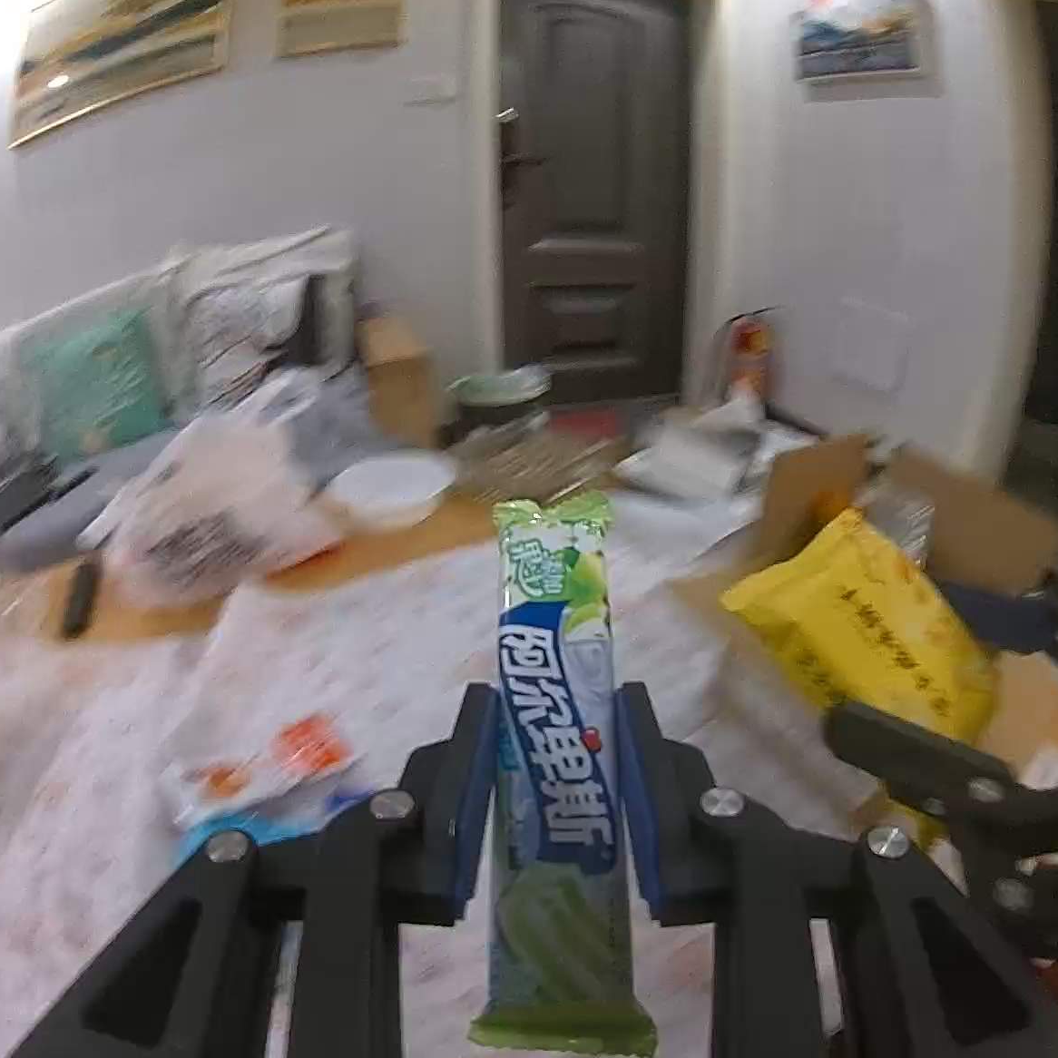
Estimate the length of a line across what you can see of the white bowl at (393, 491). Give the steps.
Physical span: about 13.3 cm
Edge pixels: (334, 500), (454, 481)
Apparent span = sqrt((454 - 334)^2 + (500 - 481)^2) = 121 px
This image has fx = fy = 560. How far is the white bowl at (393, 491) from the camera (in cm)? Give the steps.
Distance from the camera = focal length * physical span / apparent span = 560 * 13.3 / 121 = 61.6 cm
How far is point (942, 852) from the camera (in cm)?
24.1
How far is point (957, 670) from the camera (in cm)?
13.7
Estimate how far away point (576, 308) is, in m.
2.07
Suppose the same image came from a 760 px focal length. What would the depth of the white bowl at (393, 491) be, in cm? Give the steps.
Distance from the camera = focal length * physical span / apparent span = 760 * 13.3 / 121 = 83.5 cm
